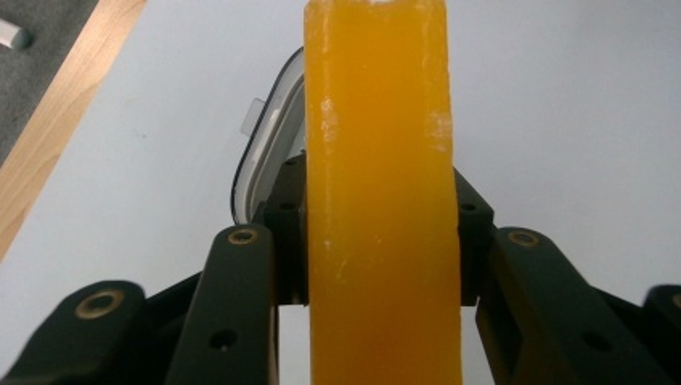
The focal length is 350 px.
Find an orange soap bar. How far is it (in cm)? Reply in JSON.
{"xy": [381, 193], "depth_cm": 7.6}
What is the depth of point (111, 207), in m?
0.249
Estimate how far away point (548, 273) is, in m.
0.065
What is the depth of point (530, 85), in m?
0.235
